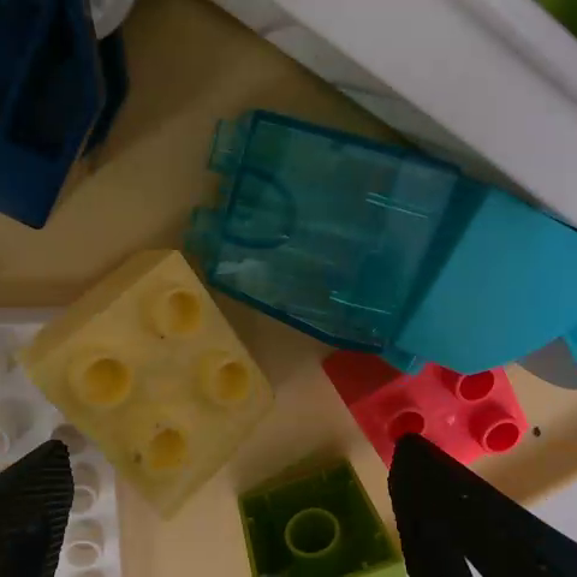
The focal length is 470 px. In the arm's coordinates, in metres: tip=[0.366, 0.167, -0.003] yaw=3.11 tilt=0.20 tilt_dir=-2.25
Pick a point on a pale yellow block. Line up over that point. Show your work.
Pale yellow block: at (149, 382)
Going straight down, the gripper lands at: (231, 462)
Gap right in the image ≈ -0.015 m
Gap up in the image ≈ 0.020 m
Image right, in the arm's axes = (cos(yaw), sin(yaw)) = (cos(3.11), sin(3.11)) = (-1.000, 0.032)
Image up, in the arm's axes = (-sin(yaw), cos(yaw)) = (-0.032, -1.000)
Move = gap right × image right + gap up × image up = -0.015 × (-1.000, 0.032) + 0.020 × (-0.032, -1.000) = (0.014, -0.020) m
Goal = tip + move = (0.366, 0.167) + (0.014, -0.020) = (0.380, 0.147) m
Distance to move = √(0.014² + (-0.020)²) = 0.024 m
Lined up before the move (within 0.02 m)? 0.024 ≥ 0.02, so no
